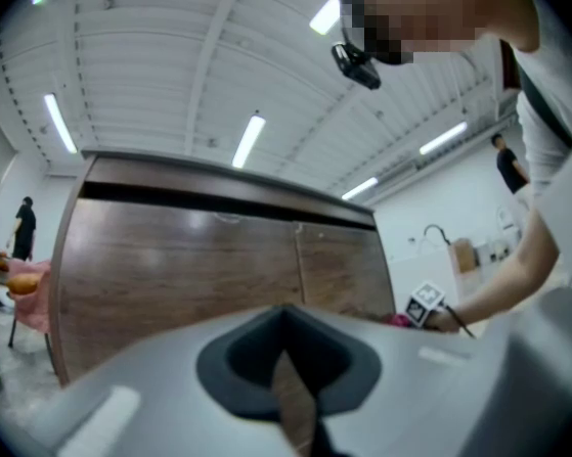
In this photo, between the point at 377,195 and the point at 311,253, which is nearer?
the point at 311,253

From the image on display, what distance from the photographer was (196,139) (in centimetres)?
215.1

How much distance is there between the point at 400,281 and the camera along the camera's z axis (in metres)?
1.051

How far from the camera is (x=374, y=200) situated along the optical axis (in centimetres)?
423.7

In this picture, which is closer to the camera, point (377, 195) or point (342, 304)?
point (342, 304)

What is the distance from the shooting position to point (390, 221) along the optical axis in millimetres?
4054

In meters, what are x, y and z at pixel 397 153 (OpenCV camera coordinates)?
(2.375, -1.587, 2.691)

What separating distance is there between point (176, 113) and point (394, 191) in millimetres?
5369

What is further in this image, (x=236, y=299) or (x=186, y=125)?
(x=186, y=125)

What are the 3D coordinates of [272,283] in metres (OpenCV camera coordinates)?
(-0.021, 0.090, 0.241)

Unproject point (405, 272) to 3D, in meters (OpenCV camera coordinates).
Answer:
(0.952, 0.347, 1.026)

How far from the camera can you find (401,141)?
250.6 centimetres

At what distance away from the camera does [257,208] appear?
0.290 meters

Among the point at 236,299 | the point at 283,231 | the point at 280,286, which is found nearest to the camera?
the point at 236,299

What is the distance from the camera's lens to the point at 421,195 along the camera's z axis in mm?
3357

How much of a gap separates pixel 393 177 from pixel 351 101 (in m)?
2.753

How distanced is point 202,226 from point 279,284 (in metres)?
0.154

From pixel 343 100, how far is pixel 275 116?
1.027m

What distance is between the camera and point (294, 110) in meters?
1.987

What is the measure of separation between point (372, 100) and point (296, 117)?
126.0 cm

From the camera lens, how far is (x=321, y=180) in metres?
3.798

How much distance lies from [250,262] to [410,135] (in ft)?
12.574

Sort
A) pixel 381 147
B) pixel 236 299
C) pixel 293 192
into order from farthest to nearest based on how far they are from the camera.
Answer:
pixel 381 147 → pixel 293 192 → pixel 236 299
